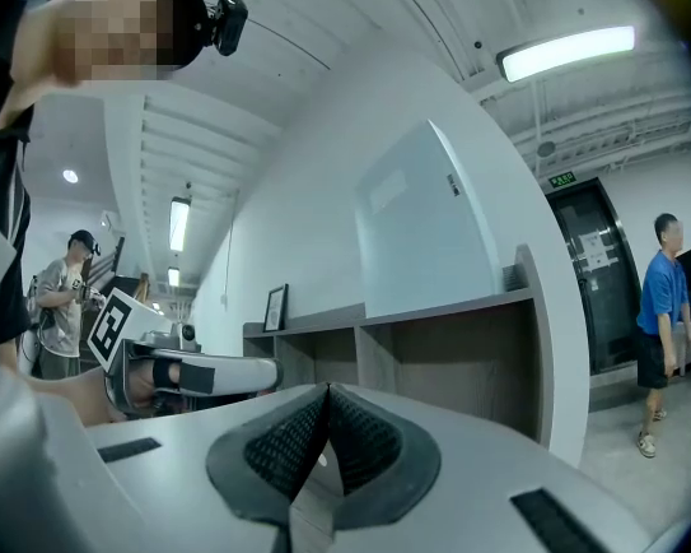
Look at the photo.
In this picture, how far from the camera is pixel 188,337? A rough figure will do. Its depth is about 17 cm.
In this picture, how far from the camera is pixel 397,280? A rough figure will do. Its depth is about 33 cm.
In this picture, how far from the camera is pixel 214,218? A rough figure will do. Its depth is about 223 cm.
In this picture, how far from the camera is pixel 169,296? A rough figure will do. Its depth is about 358 cm.
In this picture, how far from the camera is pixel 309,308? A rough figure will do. Its depth is about 63 cm.
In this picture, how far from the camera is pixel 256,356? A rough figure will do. Its depth is about 72 cm.
